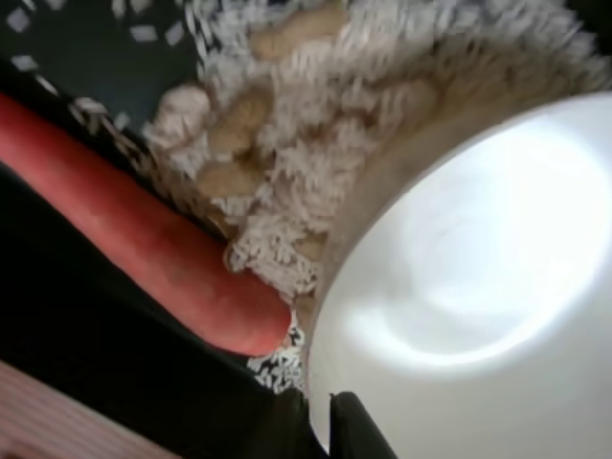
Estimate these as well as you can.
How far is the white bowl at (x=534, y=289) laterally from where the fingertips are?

right: 72 mm

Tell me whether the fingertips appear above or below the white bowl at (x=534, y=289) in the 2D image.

below

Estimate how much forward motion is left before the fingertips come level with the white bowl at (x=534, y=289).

about 62 mm

